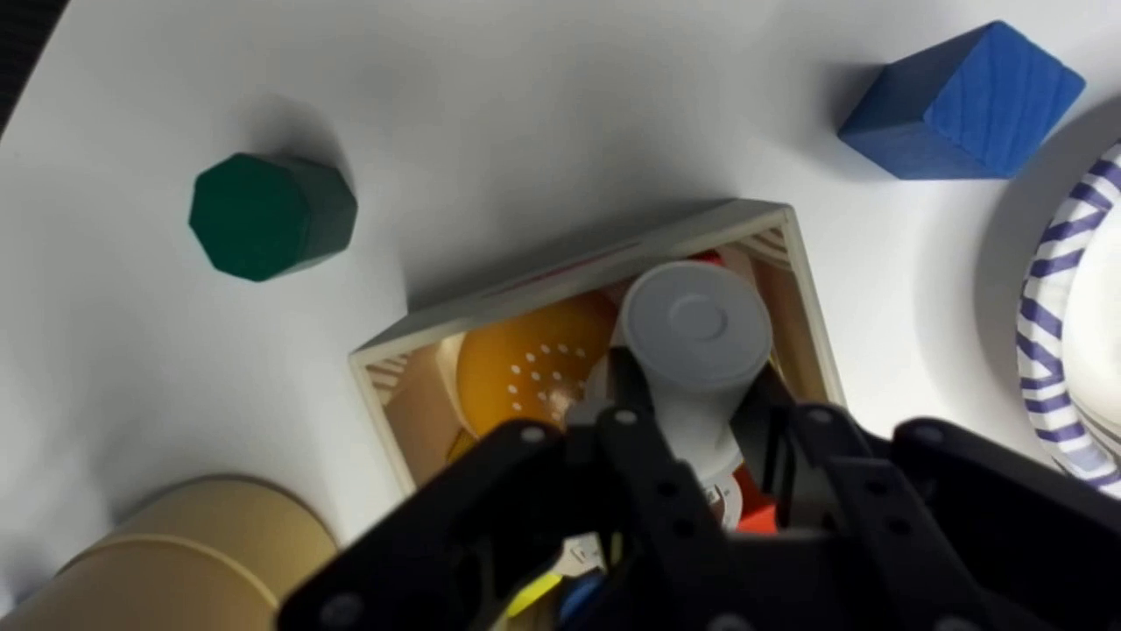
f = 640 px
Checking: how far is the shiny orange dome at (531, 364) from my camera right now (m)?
0.219 metres

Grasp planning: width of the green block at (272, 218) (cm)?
3.7 centimetres

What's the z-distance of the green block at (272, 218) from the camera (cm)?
18.9 centimetres

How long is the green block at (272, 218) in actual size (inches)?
2.1 inches

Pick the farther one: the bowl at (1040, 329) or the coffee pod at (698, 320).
the bowl

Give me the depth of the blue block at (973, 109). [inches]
6.5 inches

